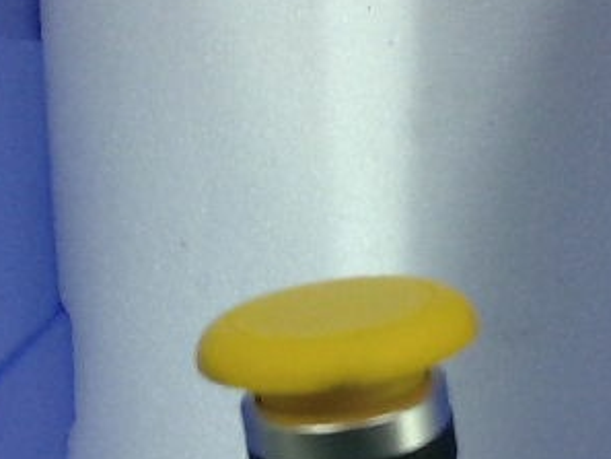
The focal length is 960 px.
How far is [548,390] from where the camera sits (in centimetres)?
26.4

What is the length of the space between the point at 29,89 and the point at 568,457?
0.176m

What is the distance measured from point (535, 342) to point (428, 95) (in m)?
0.074

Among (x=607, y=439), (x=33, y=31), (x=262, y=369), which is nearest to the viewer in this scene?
(x=262, y=369)

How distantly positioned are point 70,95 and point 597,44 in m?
0.138

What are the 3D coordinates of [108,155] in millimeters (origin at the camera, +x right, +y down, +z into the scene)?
(-52, -20, 254)

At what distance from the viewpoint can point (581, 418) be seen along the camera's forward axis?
0.266m

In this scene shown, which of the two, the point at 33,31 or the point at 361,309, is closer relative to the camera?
the point at 361,309

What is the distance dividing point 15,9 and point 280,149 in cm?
7.4

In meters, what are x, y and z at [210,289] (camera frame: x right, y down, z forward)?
(-0.026, 0.016, 0.260)

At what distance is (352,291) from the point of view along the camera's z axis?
152mm

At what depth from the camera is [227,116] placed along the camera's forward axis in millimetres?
253

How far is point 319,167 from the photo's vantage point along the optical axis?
0.836 ft

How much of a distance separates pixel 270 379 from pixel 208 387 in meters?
0.139

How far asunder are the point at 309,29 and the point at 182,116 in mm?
40

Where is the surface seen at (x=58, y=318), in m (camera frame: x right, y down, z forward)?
(-0.065, 0.023, 0.253)

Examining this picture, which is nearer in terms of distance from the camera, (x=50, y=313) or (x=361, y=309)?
(x=361, y=309)

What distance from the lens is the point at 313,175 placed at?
25.5cm

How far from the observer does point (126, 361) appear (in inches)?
10.36

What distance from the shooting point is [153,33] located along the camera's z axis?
0.249 metres

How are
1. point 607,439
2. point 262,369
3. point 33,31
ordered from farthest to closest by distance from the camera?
point 607,439 > point 33,31 > point 262,369

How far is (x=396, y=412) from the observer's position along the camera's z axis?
0.128 metres
